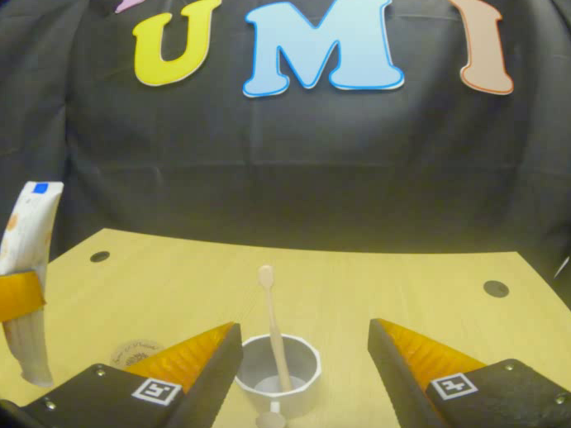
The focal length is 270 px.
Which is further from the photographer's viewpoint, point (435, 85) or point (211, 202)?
point (211, 202)

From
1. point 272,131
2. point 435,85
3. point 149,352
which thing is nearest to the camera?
point 149,352

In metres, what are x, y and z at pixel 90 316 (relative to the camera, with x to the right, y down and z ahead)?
(-0.341, 0.199, 0.331)

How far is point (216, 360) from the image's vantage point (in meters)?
0.099

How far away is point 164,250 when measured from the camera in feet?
1.875

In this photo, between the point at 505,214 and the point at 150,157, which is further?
the point at 150,157

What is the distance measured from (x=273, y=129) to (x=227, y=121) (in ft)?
0.393

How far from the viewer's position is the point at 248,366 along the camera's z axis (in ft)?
0.744

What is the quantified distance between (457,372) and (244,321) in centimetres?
34.4

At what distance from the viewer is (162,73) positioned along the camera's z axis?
1.922 ft

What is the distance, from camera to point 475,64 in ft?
1.213

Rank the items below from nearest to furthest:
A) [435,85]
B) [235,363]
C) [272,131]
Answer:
[235,363], [435,85], [272,131]

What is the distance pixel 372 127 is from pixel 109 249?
70.1 centimetres

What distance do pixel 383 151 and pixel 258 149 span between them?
0.928ft

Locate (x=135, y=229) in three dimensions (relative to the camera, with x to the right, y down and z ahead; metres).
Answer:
(-0.511, 0.058, 0.796)

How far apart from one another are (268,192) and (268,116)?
0.668 feet

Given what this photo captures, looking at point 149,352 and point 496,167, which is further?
point 496,167

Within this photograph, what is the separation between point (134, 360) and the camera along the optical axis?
0.265 m

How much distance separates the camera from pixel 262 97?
1.816 ft

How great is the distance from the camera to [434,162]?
0.500 m

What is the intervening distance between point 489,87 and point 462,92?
0.076 m

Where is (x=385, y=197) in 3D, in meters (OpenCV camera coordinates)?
(0.223, -0.041, 0.561)

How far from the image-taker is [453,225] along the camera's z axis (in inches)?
21.34
